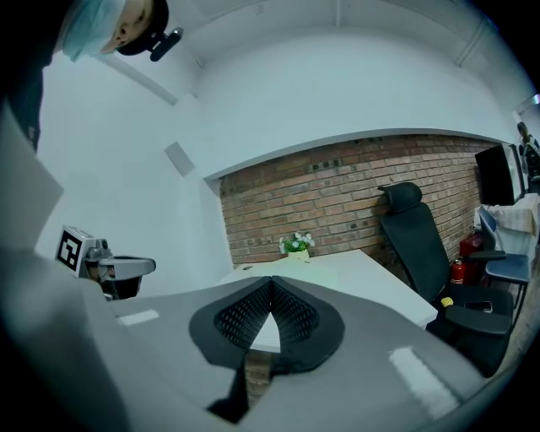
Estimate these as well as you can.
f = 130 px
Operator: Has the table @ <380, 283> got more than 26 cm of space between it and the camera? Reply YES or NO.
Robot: YES
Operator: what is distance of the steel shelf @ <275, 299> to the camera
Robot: I can't spot any steel shelf.
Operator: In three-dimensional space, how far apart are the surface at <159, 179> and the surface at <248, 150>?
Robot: 57.1 cm
